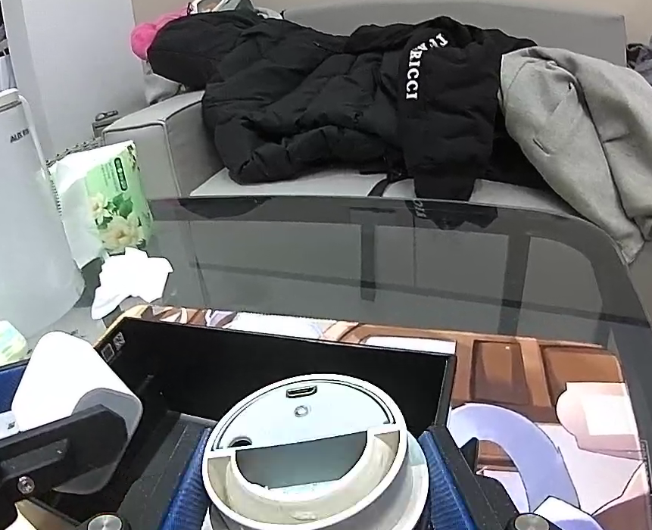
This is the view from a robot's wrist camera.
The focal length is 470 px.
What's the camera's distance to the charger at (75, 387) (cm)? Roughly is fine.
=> 13 centimetres.
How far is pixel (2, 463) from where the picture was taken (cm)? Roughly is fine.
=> 10 centimetres.
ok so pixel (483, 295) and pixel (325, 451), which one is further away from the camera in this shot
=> Pixel (483, 295).
